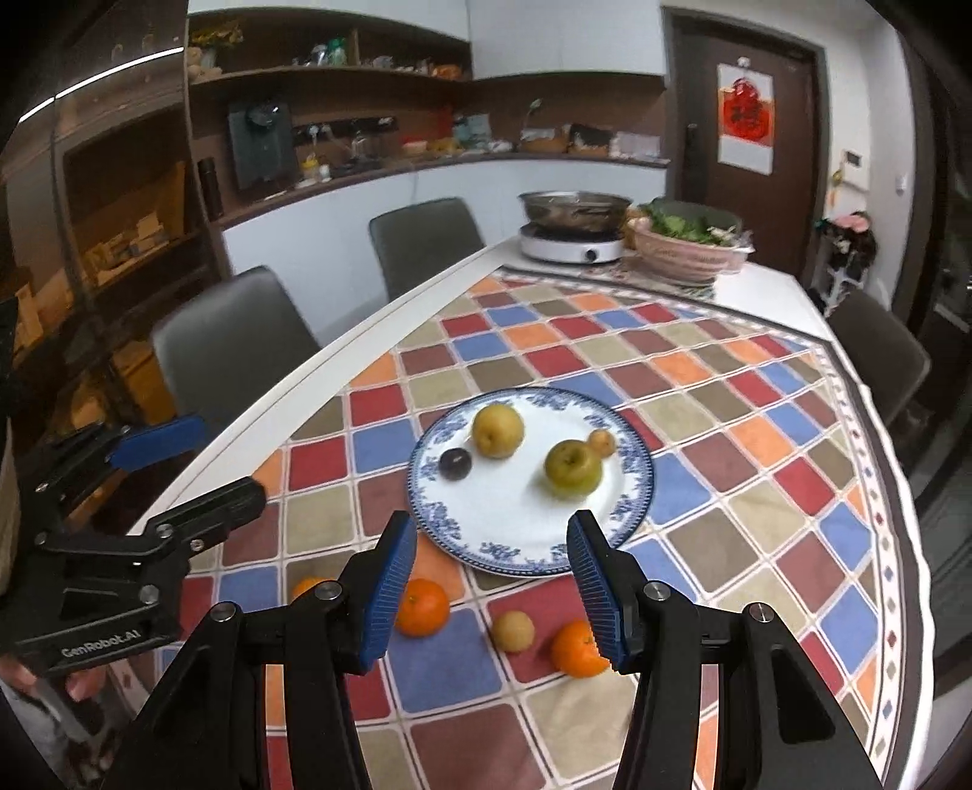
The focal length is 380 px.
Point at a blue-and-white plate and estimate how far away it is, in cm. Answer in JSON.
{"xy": [497, 519], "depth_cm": 29.5}
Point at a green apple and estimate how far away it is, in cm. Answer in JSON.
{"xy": [575, 470], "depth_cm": 28.2}
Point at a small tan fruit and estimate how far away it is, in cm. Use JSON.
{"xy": [514, 632], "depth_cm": 20.7}
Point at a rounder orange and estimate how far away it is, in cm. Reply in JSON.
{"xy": [575, 654], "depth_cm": 18.5}
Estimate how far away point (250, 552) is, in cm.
27.5
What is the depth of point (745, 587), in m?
0.22
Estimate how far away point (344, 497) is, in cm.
32.5
